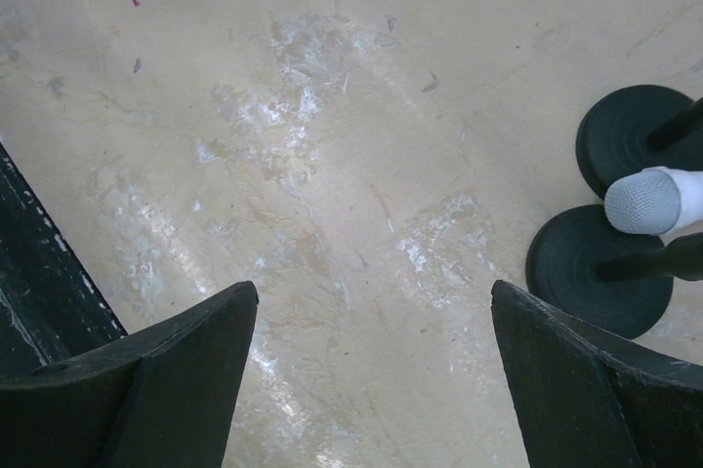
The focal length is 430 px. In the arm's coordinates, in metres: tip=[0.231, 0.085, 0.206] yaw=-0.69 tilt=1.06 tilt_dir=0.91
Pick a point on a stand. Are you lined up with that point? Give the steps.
Stand: at (645, 129)
Where the gripper would land if lowered vertically: (385, 331)
Error right in the image ≈ 0.211 m
Error up in the image ≈ 0.156 m
Image right, in the arm's axes = (cos(yaw), sin(yaw)) = (cos(-0.69), sin(-0.69)) = (0.771, -0.637)
Image up, in the arm's axes = (-sin(yaw), cos(yaw)) = (0.637, 0.771)
Move = error right · image right + error up · image up = 0.211 · (0.771, -0.637) + 0.156 · (0.637, 0.771) = (0.262, -0.014) m
Goal = tip + move = (0.231, 0.085) + (0.262, -0.014) = (0.493, 0.071) m
Length of the move = √(0.262² + (-0.014)²) = 0.262 m
Lined up (within 0.02 m)? 0.262 ≥ 0.02, so no
